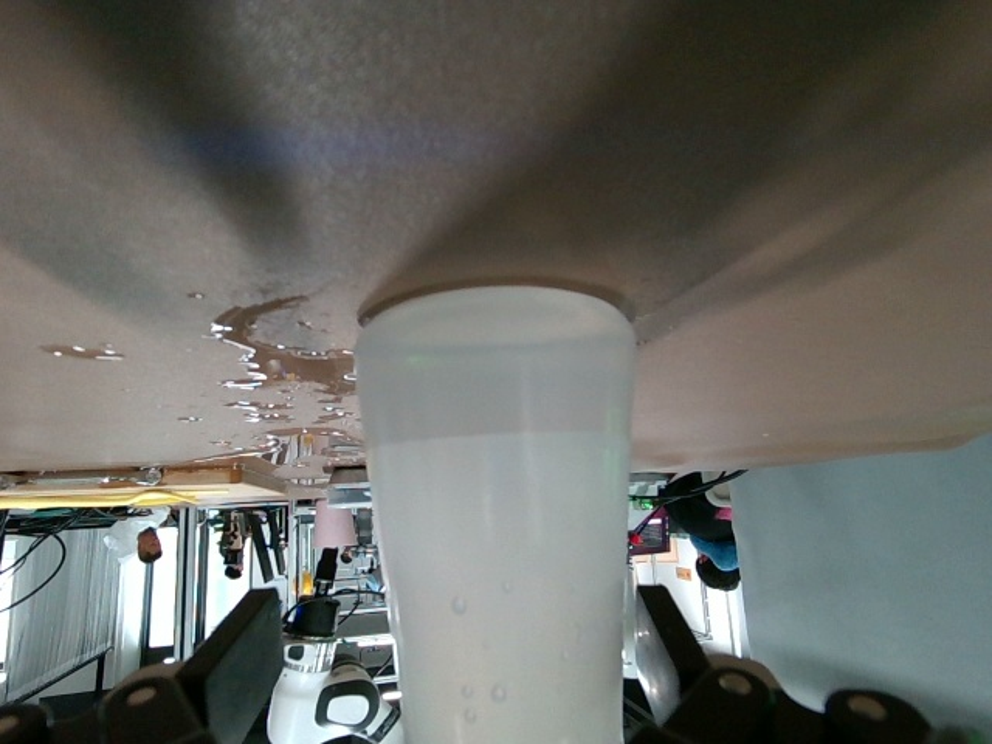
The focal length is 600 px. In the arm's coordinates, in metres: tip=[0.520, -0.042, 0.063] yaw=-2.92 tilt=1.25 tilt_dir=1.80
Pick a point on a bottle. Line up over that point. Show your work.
Bottle: pixel (496, 526)
Where the gripper would land: (454, 350)
Error right in the image: about 0.011 m
Error up in the image: about 0.047 m (measured parallel to the ground, though from here the point appears below the landing spot)
Image right, in the arm's axes = (cos(yaw), sin(yaw)) = (cos(-2.92), sin(-2.92)) = (-0.976, -0.220)
Image up, in the arm's axes = (-sin(yaw), cos(yaw)) = (0.220, -0.976)
Move = error right * image right + error up * image up = 0.011 * (-0.976, -0.220) + 0.047 * (0.220, -0.976) = (0.000, -0.048) m
Goal = tip + move = (0.520, -0.042) + (0.000, -0.048) = (0.520, -0.090) m
Distance to move = sqrt(0.000^2 + (-0.048)^2) = 0.048 m
Lined up already (within 0.02 m)? 0.048 >= 0.02, so no
